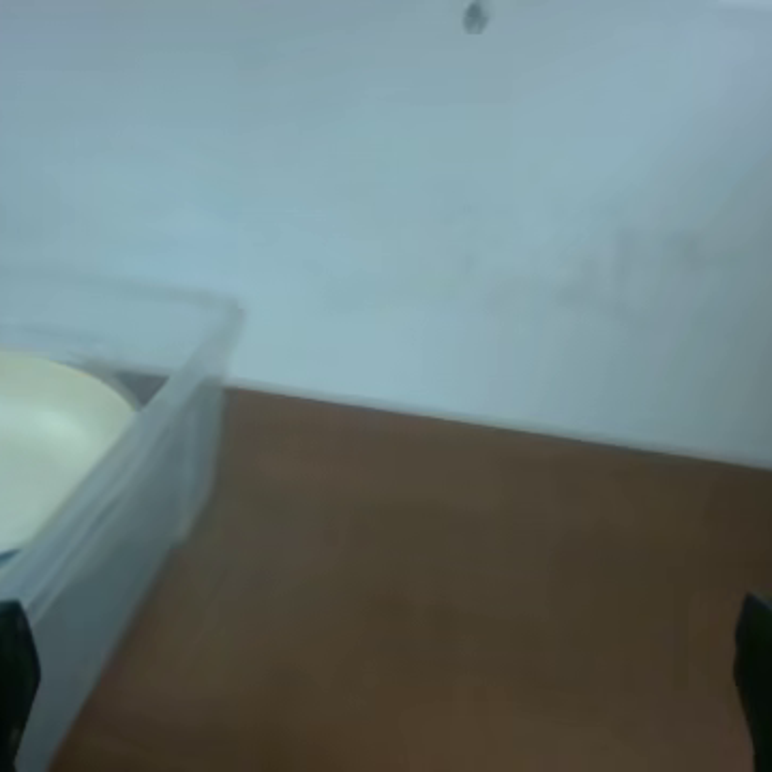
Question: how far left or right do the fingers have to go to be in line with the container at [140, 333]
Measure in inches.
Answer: left by 6.2 inches

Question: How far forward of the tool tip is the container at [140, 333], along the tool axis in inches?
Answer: 14.7 inches

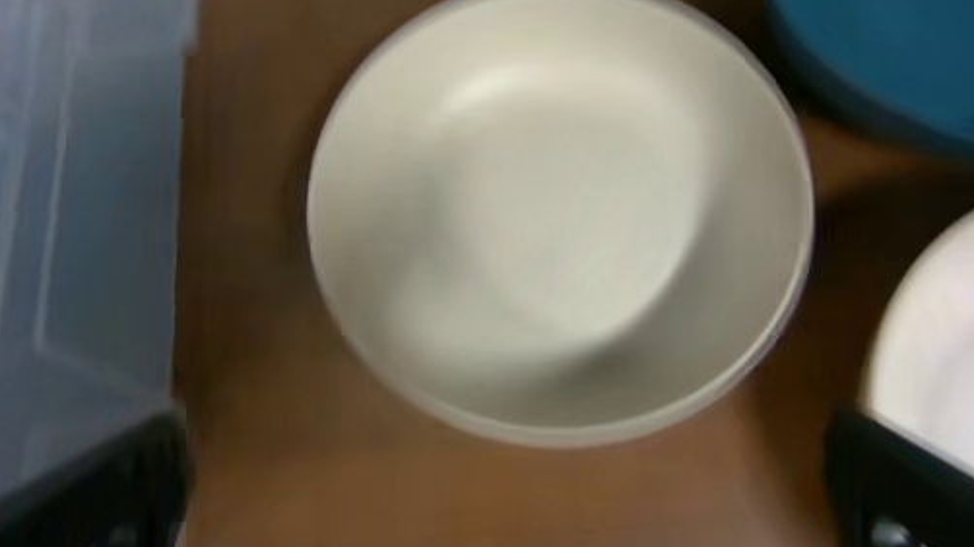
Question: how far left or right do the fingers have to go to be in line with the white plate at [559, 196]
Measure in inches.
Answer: right by 1.2 inches

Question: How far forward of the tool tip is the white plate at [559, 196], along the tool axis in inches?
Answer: 8.3 inches

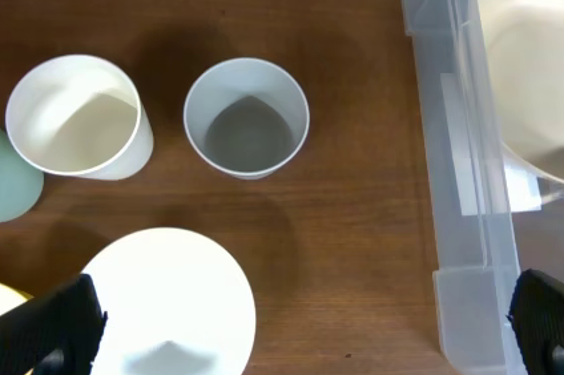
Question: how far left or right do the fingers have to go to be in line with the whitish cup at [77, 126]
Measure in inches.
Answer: left by 6.8 inches

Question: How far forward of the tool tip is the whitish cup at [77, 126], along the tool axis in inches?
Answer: 8.7 inches

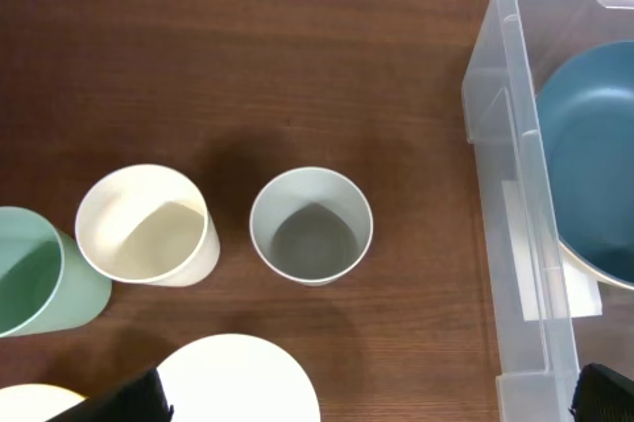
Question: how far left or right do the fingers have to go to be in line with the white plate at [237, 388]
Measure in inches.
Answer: left by 3.9 inches

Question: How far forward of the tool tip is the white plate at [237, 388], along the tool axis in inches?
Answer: 6.3 inches

